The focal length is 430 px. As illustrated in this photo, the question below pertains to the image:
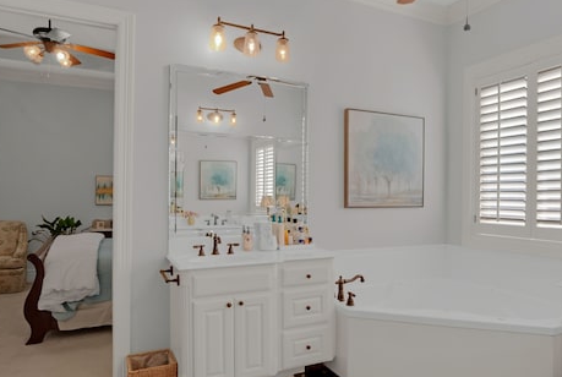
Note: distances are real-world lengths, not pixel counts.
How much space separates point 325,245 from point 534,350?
1.75 m

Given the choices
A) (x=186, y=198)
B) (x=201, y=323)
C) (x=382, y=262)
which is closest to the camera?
(x=201, y=323)

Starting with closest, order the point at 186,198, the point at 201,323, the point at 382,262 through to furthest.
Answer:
the point at 201,323
the point at 186,198
the point at 382,262

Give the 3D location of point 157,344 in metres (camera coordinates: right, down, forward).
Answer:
(-0.88, 1.12, 3.14)

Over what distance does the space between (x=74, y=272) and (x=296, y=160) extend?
2.22 m

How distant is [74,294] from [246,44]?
267cm

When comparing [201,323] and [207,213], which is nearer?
[201,323]

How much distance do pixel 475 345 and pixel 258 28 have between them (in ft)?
9.27

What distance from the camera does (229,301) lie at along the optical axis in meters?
2.78

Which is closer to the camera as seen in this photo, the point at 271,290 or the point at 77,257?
the point at 271,290

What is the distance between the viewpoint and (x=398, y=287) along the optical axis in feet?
12.6

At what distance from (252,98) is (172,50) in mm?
680

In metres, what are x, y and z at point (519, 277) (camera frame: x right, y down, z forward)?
(2.02, 0.75, 3.47)

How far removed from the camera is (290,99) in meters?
3.60

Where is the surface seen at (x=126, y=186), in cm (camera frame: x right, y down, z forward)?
(-105, -1, 304)

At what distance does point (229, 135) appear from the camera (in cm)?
341

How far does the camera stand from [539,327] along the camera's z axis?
252 cm

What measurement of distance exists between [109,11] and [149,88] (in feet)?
1.79

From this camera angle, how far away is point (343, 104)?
12.5 feet

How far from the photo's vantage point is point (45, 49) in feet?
14.5

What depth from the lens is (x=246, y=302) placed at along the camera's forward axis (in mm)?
2828

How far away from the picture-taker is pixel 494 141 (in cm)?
374
